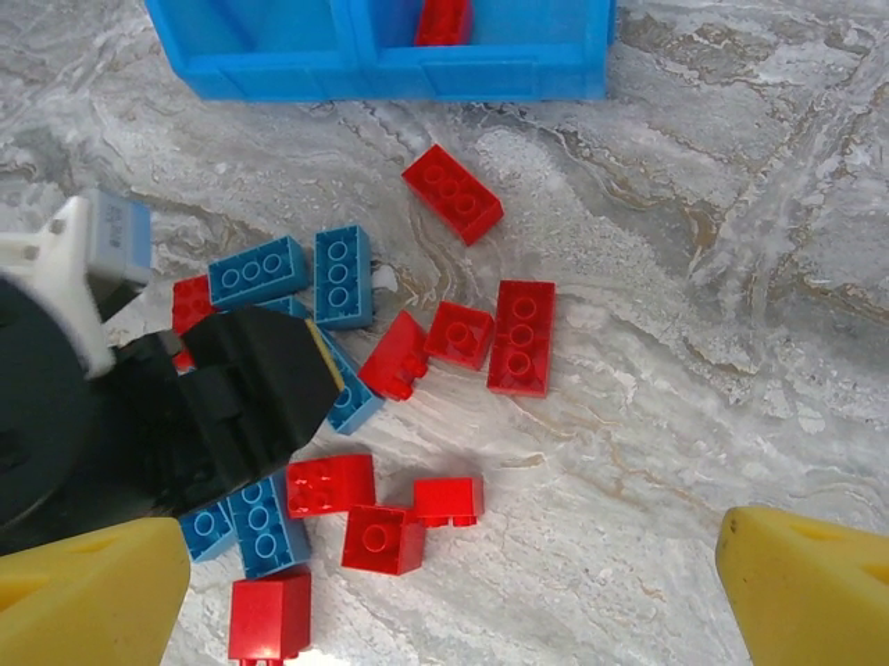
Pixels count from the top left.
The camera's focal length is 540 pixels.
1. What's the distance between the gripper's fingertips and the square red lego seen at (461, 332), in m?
My estimate: 0.227 meters.
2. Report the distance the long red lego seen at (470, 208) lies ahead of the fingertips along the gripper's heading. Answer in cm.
Close to 27.6 centimeters.
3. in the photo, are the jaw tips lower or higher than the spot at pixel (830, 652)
The jaw tips are higher in the photo.
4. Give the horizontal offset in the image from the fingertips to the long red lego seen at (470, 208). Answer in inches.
From here, 0.6 inches right.
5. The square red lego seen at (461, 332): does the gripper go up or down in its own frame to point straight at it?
Go down.
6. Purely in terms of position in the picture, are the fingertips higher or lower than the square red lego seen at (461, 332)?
The fingertips are lower in the picture.
